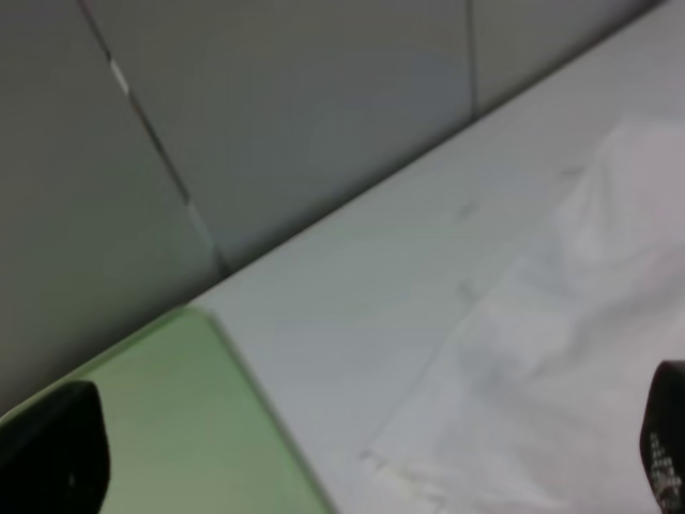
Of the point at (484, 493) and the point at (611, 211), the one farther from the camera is the point at (611, 211).
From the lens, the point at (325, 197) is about 795 mm away.
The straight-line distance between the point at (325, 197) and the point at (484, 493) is 397 mm.
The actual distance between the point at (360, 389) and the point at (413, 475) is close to 101 mm.
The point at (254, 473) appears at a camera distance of 602 mm.
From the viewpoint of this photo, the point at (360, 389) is 634 mm away.
